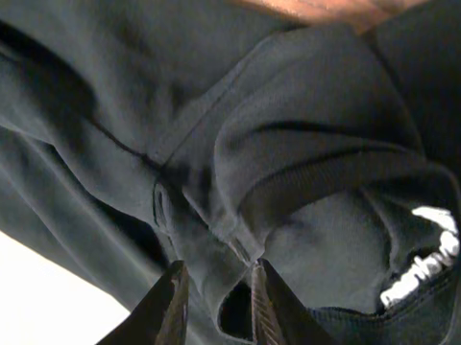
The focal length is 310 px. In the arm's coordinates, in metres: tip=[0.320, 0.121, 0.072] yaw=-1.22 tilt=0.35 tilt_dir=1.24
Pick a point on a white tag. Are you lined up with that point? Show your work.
White tag: at (428, 263)
Spot straight below the gripper: (260, 207)
Error right in the picture ≈ 0.073 m
Error up in the picture ≈ -0.008 m
Picture right, in the arm's axes = (cos(yaw), sin(yaw)) = (cos(-1.22), sin(-1.22)) = (0.344, -0.939)
Picture up, in the arm's axes = (-sin(yaw), cos(yaw)) = (0.939, 0.344)
Move = error right × picture right + error up × picture up = 0.073 × (0.344, -0.939) + (-0.008) × (0.939, 0.344) = (0.018, -0.071) m
New position = tip + move = (0.320, 0.121) + (0.018, -0.071) = (0.338, 0.050) m
Length of the move = √(0.018² + (-0.071)²) = 0.073 m
Lined up (within 0.02 m)? 0.073 ≥ 0.02, so no
